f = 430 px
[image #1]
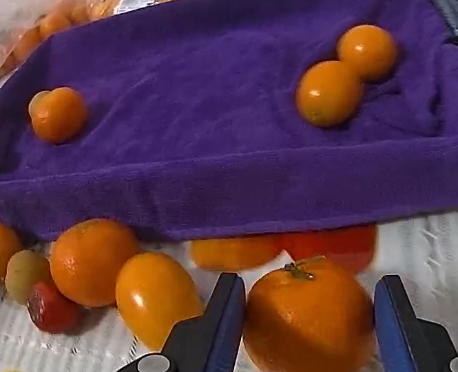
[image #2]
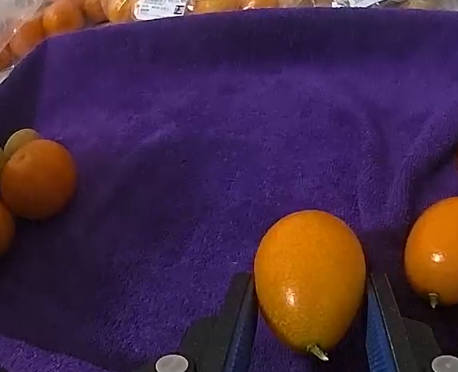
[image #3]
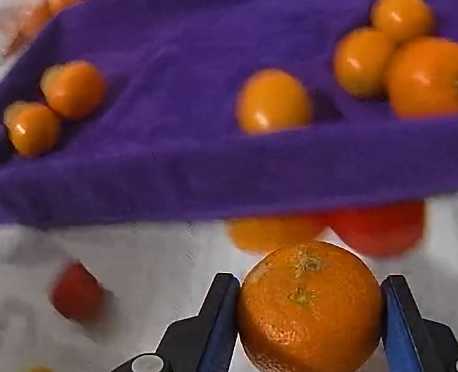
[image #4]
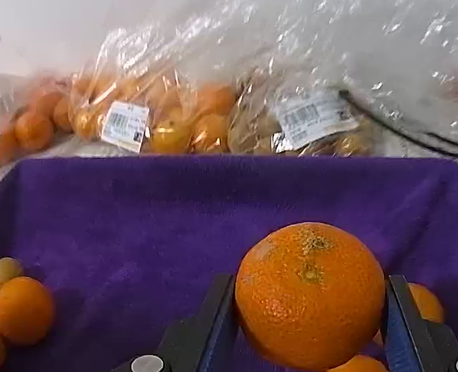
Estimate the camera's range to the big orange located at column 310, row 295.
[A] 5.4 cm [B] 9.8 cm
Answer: B
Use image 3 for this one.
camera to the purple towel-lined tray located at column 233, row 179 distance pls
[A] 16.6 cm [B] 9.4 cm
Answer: A
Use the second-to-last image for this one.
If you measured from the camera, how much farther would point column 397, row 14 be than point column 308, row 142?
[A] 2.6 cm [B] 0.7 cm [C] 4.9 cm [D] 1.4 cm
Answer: C
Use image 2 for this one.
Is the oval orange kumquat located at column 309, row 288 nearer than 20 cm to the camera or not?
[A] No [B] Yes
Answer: B
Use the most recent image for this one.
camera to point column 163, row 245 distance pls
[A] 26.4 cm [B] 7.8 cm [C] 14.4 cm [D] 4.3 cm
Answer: A
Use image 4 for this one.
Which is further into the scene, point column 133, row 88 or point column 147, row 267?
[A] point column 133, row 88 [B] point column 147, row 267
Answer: A
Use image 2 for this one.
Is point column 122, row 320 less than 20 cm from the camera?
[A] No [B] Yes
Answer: B
